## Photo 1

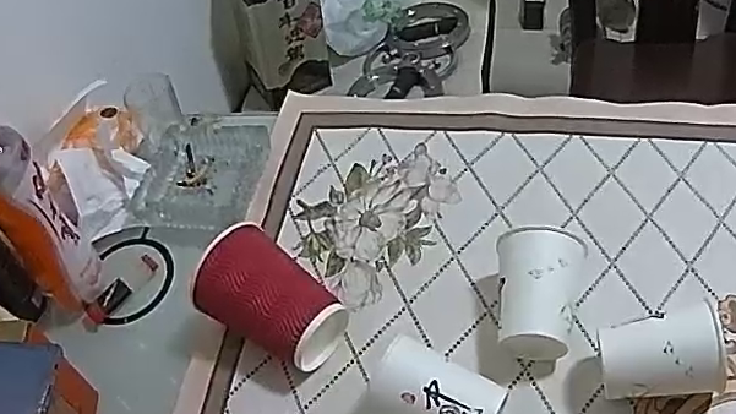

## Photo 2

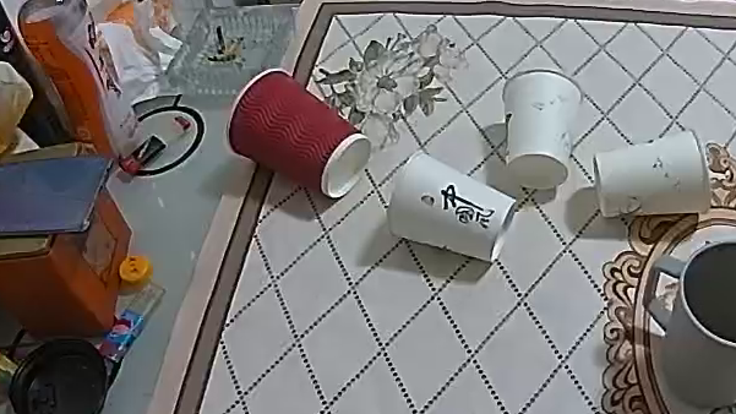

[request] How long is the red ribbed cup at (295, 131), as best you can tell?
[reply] Approx. 12.7 cm.
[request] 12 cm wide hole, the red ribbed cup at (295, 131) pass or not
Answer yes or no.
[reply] Yes.
